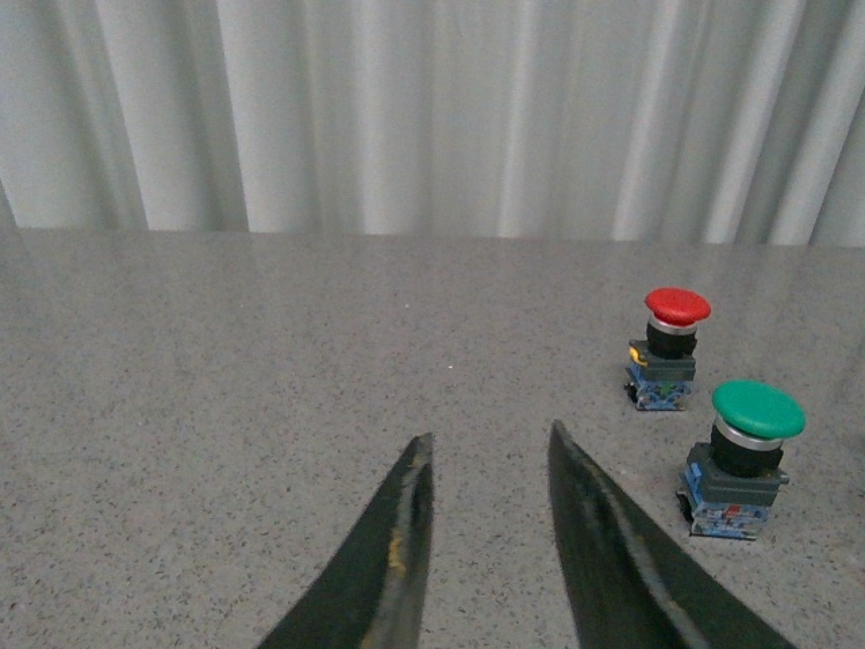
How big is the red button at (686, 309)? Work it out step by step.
Physical size ≈ 3.7 cm
Opposite edges: (647, 298), (709, 316)
Size in the image = √((709 − 647)² + (316 − 298)²) = 65 px
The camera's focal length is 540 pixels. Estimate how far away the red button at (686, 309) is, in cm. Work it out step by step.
Depth = focal length × physical size / size in the image = 540 × 3.7 / 65 = 30.7 cm
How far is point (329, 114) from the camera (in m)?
0.616
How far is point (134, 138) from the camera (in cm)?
60.5
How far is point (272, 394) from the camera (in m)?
0.371
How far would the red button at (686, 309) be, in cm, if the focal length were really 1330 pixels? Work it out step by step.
Depth = focal length × physical size / size in the image = 1330 × 3.7 / 65 = 75.7 cm
